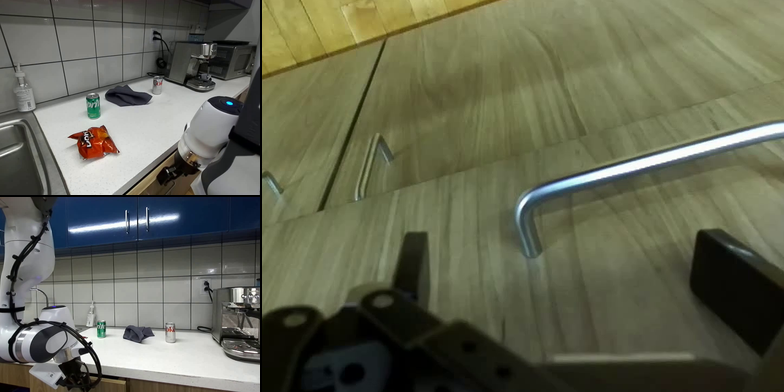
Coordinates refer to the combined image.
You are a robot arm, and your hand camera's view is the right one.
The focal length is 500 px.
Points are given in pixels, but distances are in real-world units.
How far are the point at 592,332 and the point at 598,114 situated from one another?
9.18 inches

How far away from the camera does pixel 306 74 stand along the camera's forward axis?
28.80 inches

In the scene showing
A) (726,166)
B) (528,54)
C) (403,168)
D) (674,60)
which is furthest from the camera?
(528,54)

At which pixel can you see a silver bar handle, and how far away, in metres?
(669, 160), 0.223 metres

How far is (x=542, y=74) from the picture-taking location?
19.57 inches

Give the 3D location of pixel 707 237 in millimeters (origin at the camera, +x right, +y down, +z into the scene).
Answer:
(56, 13, 160)

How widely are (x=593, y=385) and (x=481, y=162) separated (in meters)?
0.305

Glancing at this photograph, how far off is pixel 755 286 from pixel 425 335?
89mm

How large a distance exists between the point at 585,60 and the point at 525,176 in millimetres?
232

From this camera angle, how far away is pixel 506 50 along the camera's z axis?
0.581m

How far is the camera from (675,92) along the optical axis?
15.62 inches

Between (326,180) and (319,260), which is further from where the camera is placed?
(326,180)

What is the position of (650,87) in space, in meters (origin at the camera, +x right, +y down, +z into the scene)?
(0.102, -0.087, 0.414)

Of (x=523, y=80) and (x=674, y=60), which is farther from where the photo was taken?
(x=523, y=80)

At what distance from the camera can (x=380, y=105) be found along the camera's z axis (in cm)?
54.5

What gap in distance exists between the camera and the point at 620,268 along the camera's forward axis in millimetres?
225

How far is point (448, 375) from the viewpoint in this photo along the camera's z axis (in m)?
0.085

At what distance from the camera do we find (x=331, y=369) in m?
0.100
